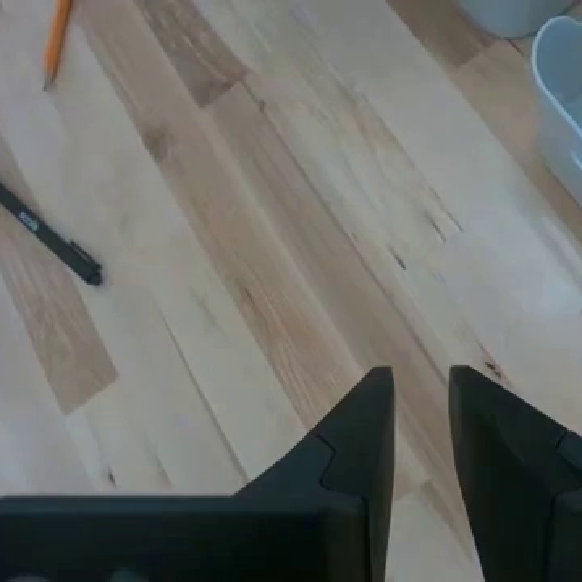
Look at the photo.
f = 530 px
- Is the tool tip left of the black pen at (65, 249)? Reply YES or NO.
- NO
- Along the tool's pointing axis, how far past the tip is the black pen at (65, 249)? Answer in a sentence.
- In the pointing direction, the distance still to close between the jaws and the black pen at (65, 249) is 23.0 centimeters.
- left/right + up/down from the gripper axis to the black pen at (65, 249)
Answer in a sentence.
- The sideways and vertical offset from the gripper's axis to the black pen at (65, 249) is 20.7 centimeters left and 3.6 centimeters down.
